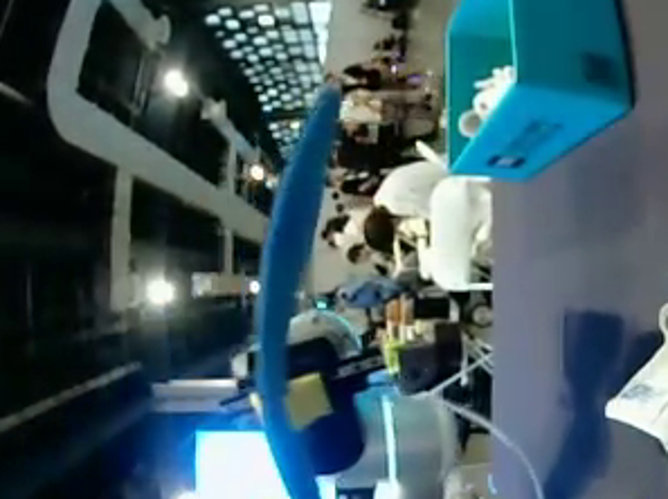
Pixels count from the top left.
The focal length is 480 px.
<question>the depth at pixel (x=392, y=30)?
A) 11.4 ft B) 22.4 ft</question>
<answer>B) 22.4 ft</answer>
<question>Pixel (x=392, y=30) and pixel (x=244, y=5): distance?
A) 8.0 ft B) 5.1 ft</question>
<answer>A) 8.0 ft</answer>
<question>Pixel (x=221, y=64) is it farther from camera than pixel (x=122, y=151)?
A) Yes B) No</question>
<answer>A) Yes</answer>
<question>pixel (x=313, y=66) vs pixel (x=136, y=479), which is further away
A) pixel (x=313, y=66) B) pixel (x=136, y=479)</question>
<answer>A) pixel (x=313, y=66)</answer>
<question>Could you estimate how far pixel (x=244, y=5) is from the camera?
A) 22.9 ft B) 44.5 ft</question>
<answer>A) 22.9 ft</answer>
